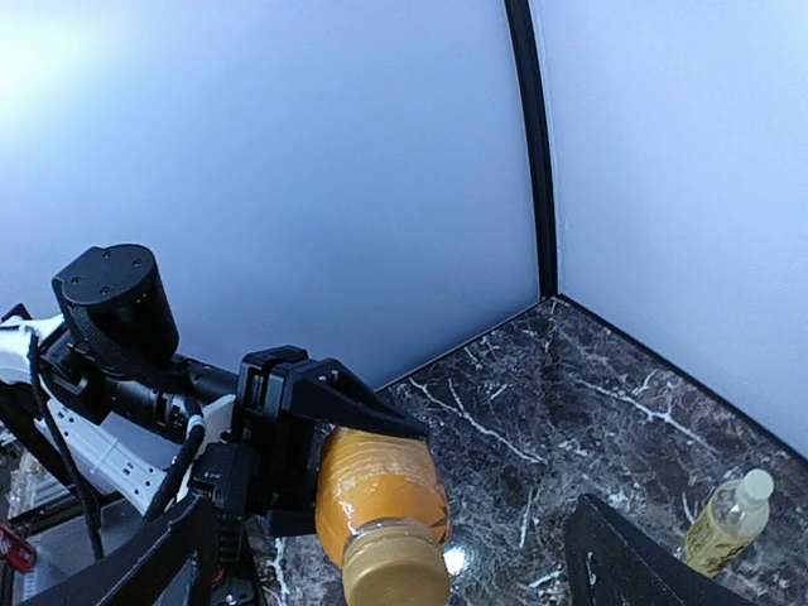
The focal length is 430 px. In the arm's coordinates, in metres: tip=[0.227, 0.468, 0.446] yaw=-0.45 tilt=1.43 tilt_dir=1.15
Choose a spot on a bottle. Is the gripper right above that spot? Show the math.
Bottle: at (379, 480)
Going straight down, the gripper lands at: (436, 602)
Gap right in the image ≈ -0.021 m
Gap up in the image ≈ 0.055 m
Image right, in the arm's axes = (cos(yaw), sin(yaw)) = (cos(-0.45), sin(-0.45)) = (0.900, -0.435)
Image up, in the arm's axes = (-sin(yaw), cos(yaw)) = (0.435, 0.900)
Move = gap right * image right + gap up * image up = -0.021 * (0.900, -0.435) + 0.055 * (0.435, 0.900) = (0.005, 0.059) m
New position = tip + move = (0.227, 0.468) + (0.005, 0.059) = (0.232, 0.527) m
Distance to move = sqrt(0.005^2 + 0.059^2) = 0.059 m
Lined up (within 0.02 m)? 0.059 >= 0.02, so no
